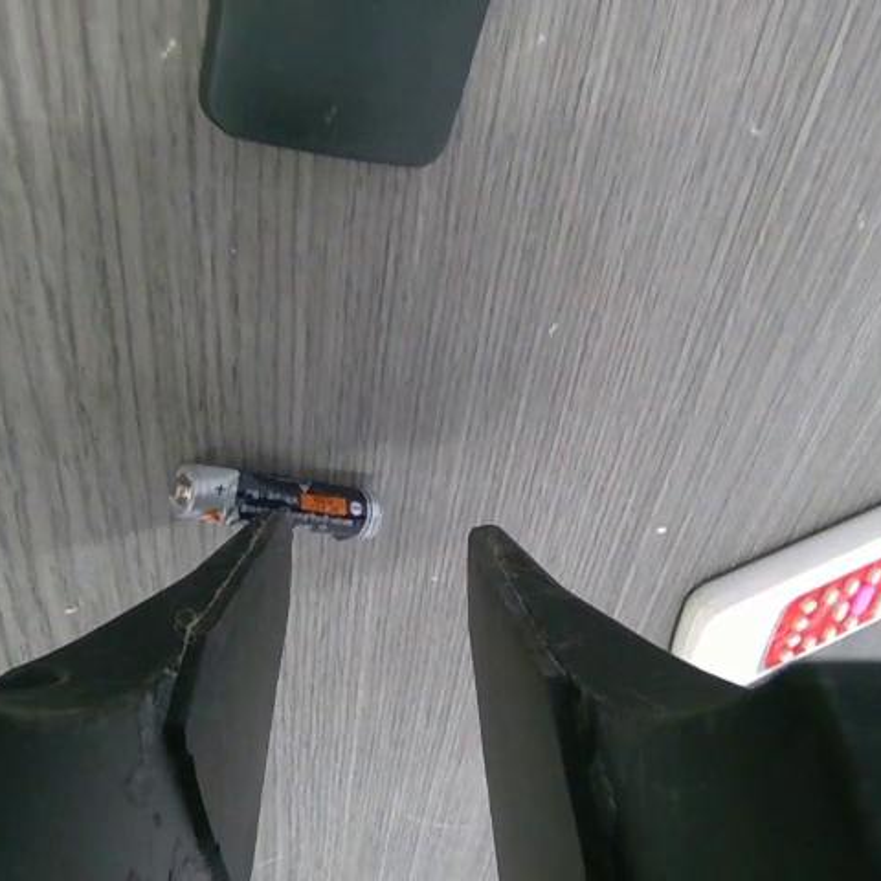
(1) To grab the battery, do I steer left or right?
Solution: Left
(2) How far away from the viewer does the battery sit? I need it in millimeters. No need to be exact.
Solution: 148 millimetres
